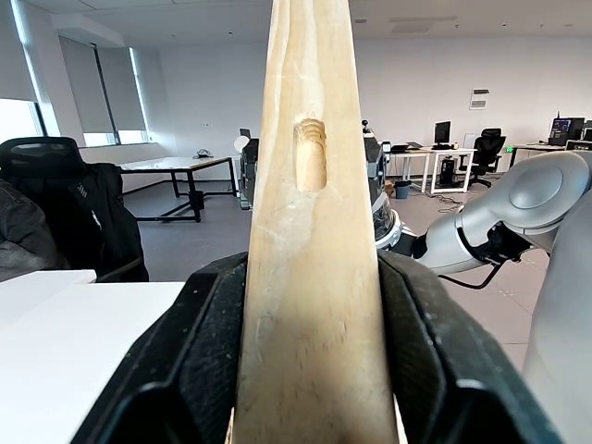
- How far is the leg at (x=314, y=232) from where the picture was taken?
(a) 0.023 meters
(b) 0.043 meters
(c) 0.081 meters
- c
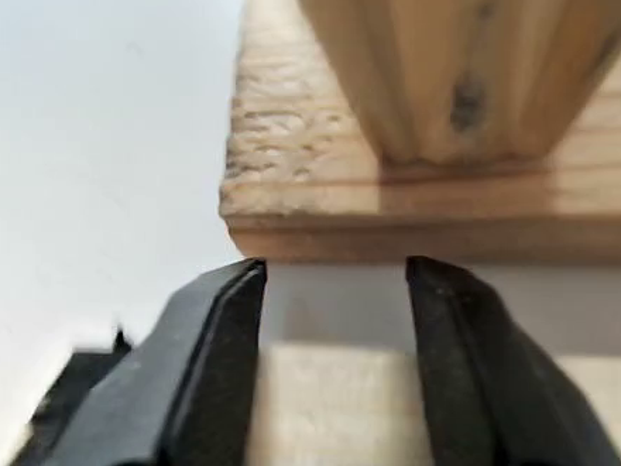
- How far is the spot at (x=500, y=76) from where the picture was taken?
(a) 0.067 meters
(b) 0.097 meters
(c) 0.046 meters
- a
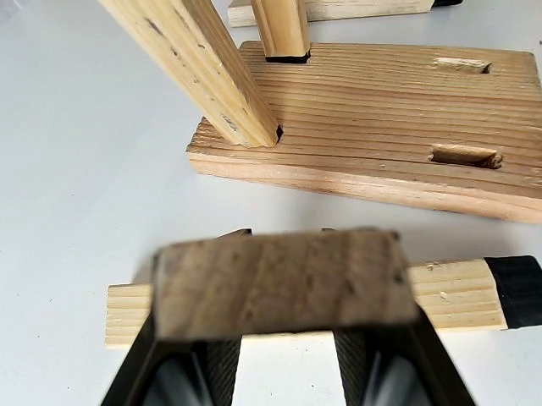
- How far is the spot at (x=523, y=393) from where the picture was taken?
(a) 0.024 meters
(b) 0.011 meters
(c) 0.112 meters
(d) 0.051 meters
- c
